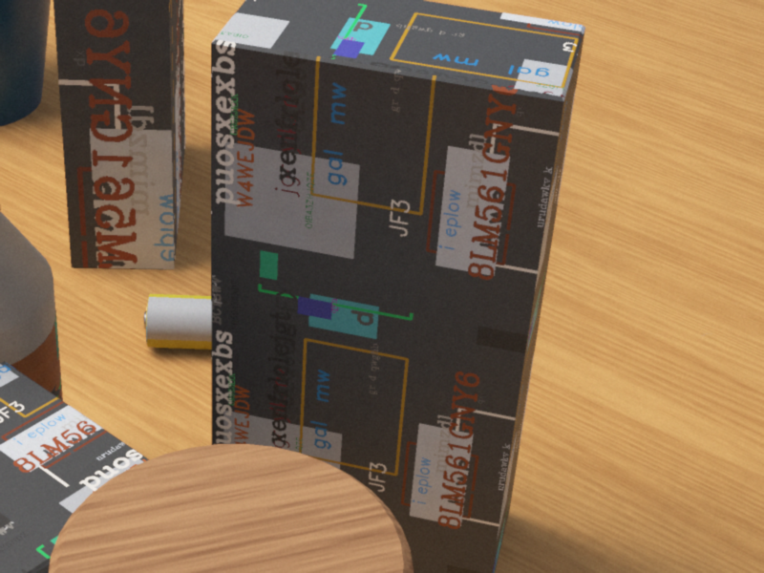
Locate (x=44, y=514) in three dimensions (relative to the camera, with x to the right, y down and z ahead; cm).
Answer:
(-7.6, 5.2, 32.9)

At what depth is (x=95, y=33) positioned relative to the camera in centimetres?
48.4

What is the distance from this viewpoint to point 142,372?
48.9 cm

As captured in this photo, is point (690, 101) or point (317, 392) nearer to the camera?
point (317, 392)

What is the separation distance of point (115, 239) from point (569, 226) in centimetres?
18.1

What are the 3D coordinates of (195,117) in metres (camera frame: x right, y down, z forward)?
(-0.082, -0.074, 0.638)

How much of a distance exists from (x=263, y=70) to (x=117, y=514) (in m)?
0.111

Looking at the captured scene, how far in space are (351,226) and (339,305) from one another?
2.4cm

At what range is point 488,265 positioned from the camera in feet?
1.142

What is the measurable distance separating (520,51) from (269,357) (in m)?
0.104

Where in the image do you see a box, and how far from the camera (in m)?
(388, 246), 0.352 m

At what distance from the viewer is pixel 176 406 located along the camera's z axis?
47.6 centimetres

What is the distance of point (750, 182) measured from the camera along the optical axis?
62.3cm

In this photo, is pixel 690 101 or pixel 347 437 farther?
pixel 690 101

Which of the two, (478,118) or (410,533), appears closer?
(478,118)

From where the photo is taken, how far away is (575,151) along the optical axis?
2.086 feet

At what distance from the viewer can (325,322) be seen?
14.52 inches

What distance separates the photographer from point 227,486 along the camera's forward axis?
28.5cm
